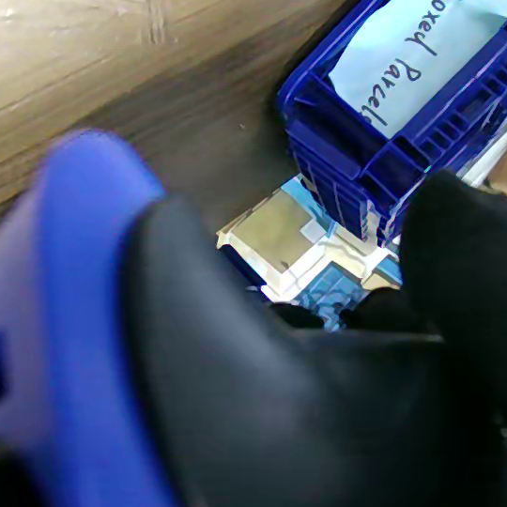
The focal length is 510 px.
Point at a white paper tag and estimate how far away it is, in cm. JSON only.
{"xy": [415, 42], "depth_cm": 40.3}
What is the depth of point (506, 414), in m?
0.07
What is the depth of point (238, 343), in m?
0.06
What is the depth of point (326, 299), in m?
0.65
